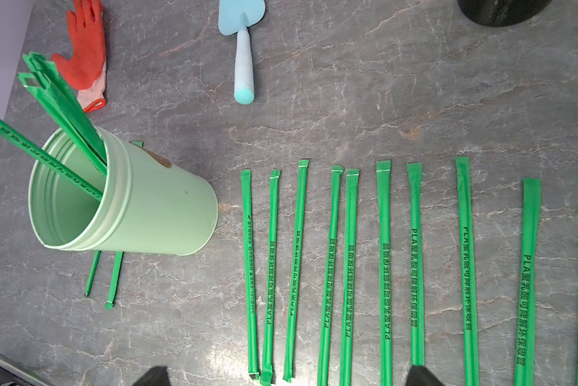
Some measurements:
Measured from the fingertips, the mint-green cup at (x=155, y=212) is 9in away.
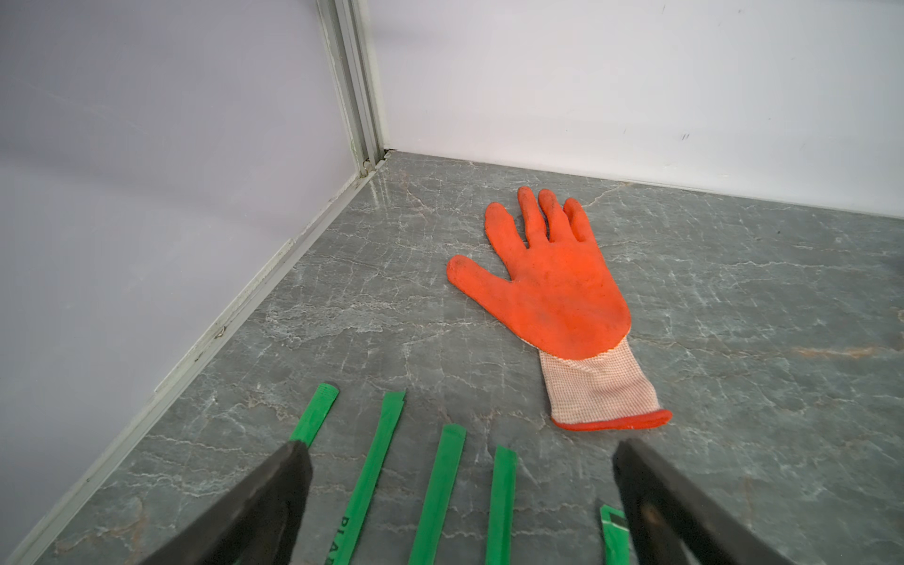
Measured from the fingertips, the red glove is 7in away.
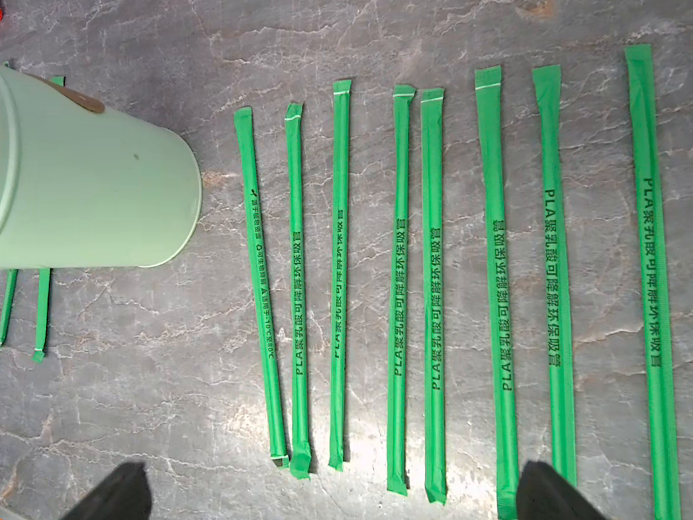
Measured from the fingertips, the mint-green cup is 8in away.
